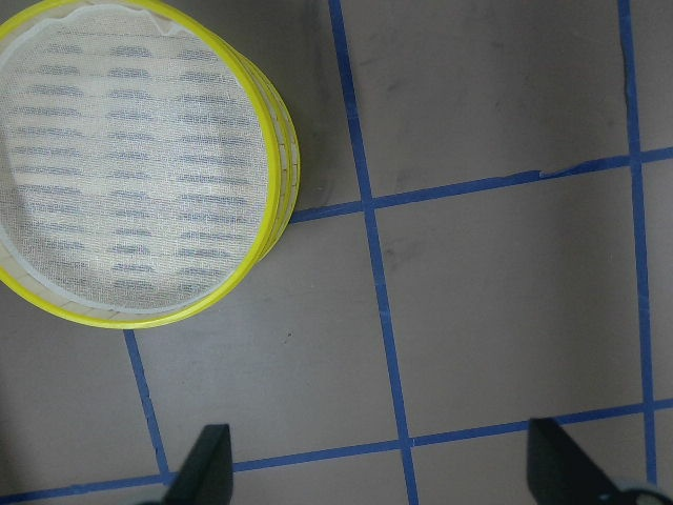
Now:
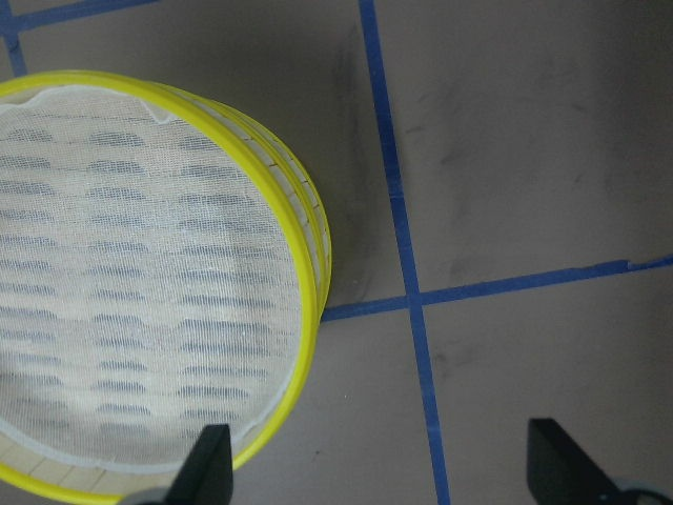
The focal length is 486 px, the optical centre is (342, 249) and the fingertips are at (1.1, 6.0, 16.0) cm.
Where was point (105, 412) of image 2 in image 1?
[118, 270]
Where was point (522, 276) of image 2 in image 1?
[454, 184]
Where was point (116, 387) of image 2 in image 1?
[126, 250]
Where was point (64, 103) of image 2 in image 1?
[92, 21]
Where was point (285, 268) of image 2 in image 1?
[258, 152]
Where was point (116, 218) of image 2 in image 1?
[129, 113]
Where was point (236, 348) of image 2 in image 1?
[221, 217]
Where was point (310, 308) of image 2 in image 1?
[276, 182]
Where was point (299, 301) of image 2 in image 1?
[268, 177]
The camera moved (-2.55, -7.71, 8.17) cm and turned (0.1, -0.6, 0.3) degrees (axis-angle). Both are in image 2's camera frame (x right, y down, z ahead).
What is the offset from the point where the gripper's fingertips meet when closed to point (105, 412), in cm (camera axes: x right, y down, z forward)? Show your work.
Same point in image 1: (118, 270)
Lens distortion: small
Corrected for the turn = (118, 270) rotated by (-0.1, 0.6, -0.3) degrees = (124, 272)
Parallax in y = 272 - 412 = -140 px
Pixels from centre = 272 - 249 = 23 px
Depth = (focal length * move down - pixels from centre * move ahead) / parallax = (486 * (-7.71) - 23 * 8.17) / (-140) = (-3747.06 - 187.91) / (-140) = -3934.97 / (-140) = 28.1 cm
Right of the camera = (x - centre x) * depth / focal length = (105 - 342) * 28.1 / 486 = -13.7 cm
Down from the camera = (y - centre y) * depth / focal length = (412 - 249) * 28.1 / 486 = 9.4 cm
Offset = (right, down, depth) - fingertips = (-13.7, 9.4, 28.1) - (1.1, 6.0, 16.0) = (-14.8, 3.4, 12.1) cm
If I closed now, would that point be between the fingertips? no
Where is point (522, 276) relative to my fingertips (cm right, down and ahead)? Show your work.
Same point in image 1: (454, 184)
Lens distortion: small
Corrected for the turn = (454, 184) rotated by (-0.1, 0.6, -0.3) degrees = (459, 184)
Parallax in y = 184 - 276 = -92 px
Pixels from centre = 184 - 249 = -65 px
Depth = (focal length * move down - pixels from centre * move ahead) / parallax = (486 * (-7.71) - (-65) * 8.17) / (-92) = (-3747.06 - (-531.05)) / (-92) = -3216.01 / (-92) = 35.0 cm
Right of the camera = (x - centre x) * depth / focal length = (522 - 342) * 35.0 / 486 = 13.0 cm
Down from the camera = (y - centre y) * depth / focal length = (276 - 249) * 35.0 / 486 = 1.9 cm
Offset = (right, down, depth) - fingertips = (13.0, 1.9, 35.0) - (1.1, 6.0, 16.0) = (11.9, -4.1, 19.0) cm
If I closed now, would that point be between the fingertips? no
